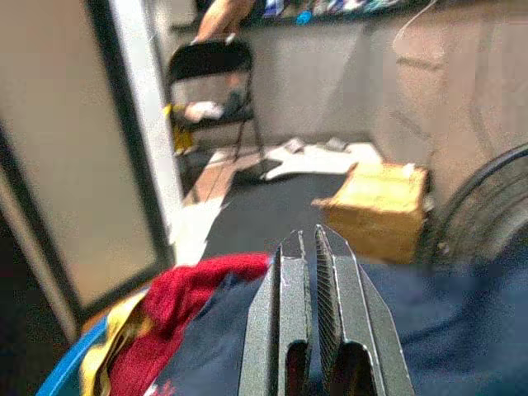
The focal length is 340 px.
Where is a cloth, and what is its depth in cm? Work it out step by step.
Pixel: (180, 292)
Edges: (110, 375), (231, 255)
Size in pixels = sqrt((231 - 110)^2 + (375 - 255)^2) = 170 px
True size ≈ 15.3 cm
Depth = focal length * true size / size in pixels = 340 * 15.3 / 170 = 30.6 cm
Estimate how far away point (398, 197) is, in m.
1.131
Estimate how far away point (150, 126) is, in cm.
107.3
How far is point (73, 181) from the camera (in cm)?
87.6
